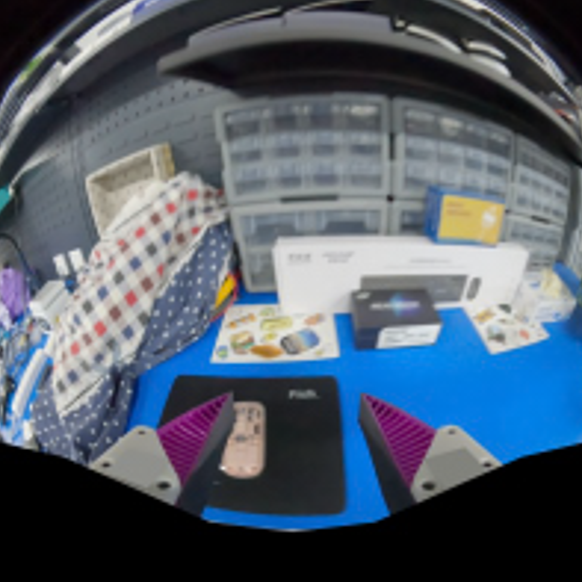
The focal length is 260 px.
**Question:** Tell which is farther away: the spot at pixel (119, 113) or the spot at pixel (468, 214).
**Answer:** The spot at pixel (119, 113).

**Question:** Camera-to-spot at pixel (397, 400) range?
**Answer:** 31.8 cm.

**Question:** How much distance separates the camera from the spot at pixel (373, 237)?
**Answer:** 42.8 cm.

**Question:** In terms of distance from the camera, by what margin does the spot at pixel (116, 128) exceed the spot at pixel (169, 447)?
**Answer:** 38.4 cm.

